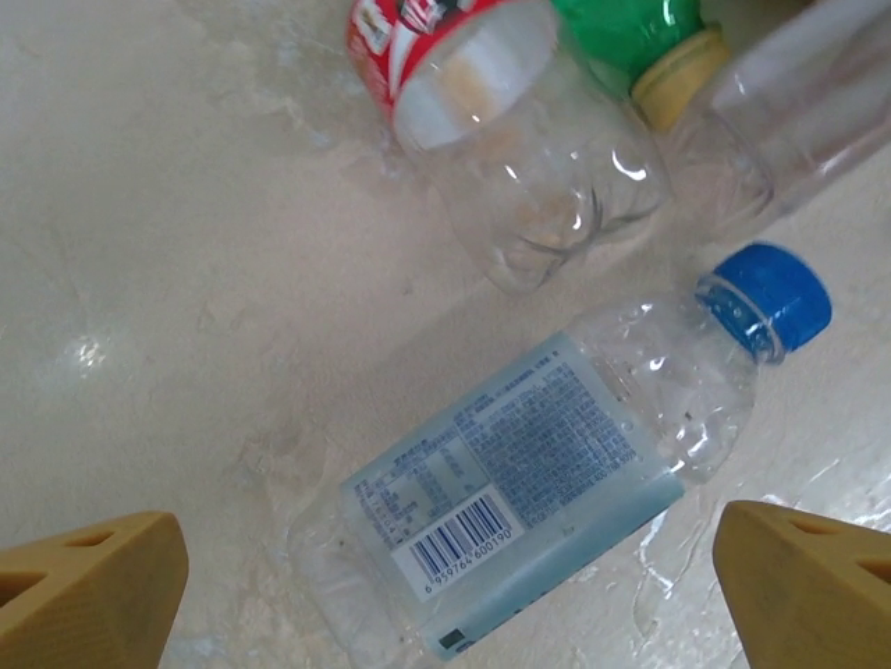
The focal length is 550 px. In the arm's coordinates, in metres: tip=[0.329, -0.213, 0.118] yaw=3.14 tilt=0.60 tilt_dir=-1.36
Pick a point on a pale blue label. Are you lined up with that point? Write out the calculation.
Pale blue label: at (529, 488)
Going straight down, the gripper lands at: (468, 488)
Offset right in the image ≈ 0.015 m
Offset up in the image ≈ 0.001 m
Image right, in the arm's axes = (cos(yaw), sin(yaw)) = (cos(3.14), sin(3.14)) = (-1.000, 0.002)
Image up, in the arm's axes = (-sin(yaw), cos(yaw)) = (-0.002, -1.000)
Move = offset right × image right + offset up × image up = 0.015 × (-1.000, 0.002) + 0.001 × (-0.002, -1.000) = (-0.015, -0.001) m
Target = tip + move = (0.329, -0.213) + (-0.015, -0.001) = (0.314, -0.214) m
Length of the move = √((-0.015)² + (-0.001)²) = 0.015 m
Lined up (within 0.02 m)? 0.015 < 0.02, so yes
